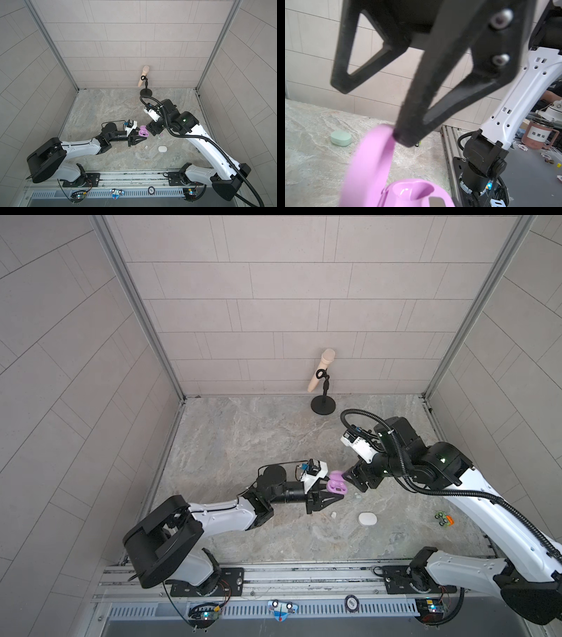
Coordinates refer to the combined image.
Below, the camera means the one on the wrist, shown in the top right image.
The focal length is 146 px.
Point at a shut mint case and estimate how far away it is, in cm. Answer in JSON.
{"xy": [340, 138], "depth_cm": 43.3}
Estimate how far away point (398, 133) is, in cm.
7.2
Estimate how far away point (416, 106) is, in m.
0.067
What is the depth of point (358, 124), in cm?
54.9
